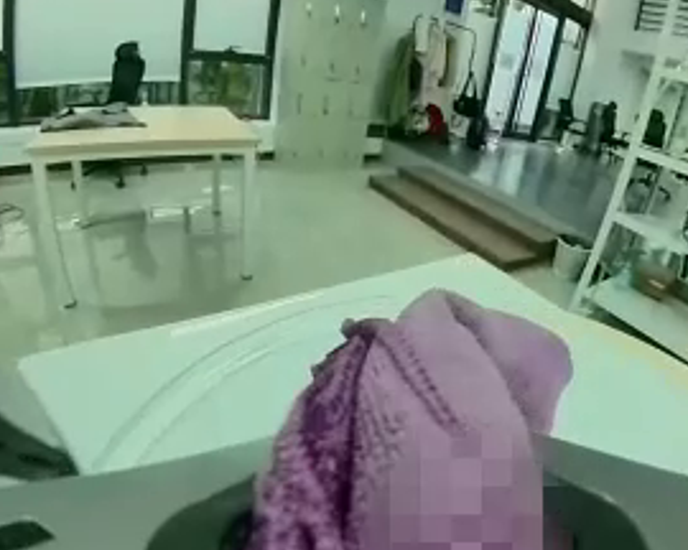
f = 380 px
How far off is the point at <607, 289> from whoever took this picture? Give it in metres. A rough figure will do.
Close to 1.9 m.
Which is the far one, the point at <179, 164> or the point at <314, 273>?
That's the point at <179, 164>.
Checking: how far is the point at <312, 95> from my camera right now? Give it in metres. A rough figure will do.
Approximately 3.5 m.
